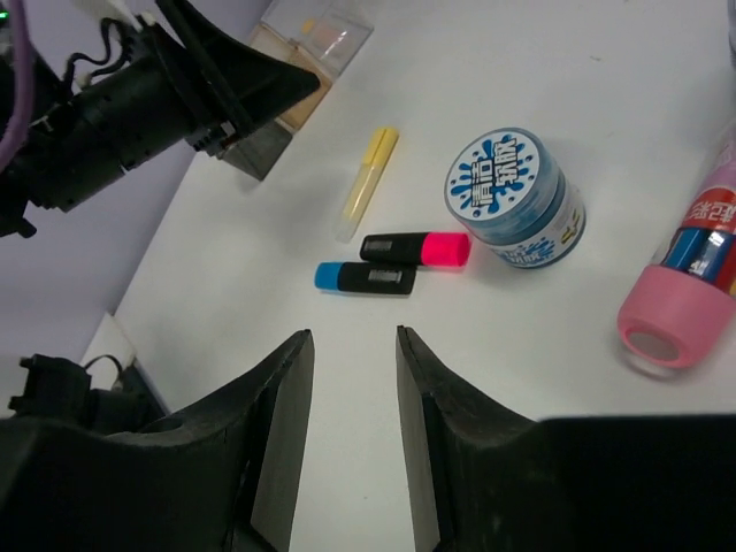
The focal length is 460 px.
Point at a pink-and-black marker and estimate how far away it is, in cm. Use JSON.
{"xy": [441, 250], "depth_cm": 33.6}
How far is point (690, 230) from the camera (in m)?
0.21
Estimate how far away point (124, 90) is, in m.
0.28
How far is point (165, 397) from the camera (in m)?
0.56
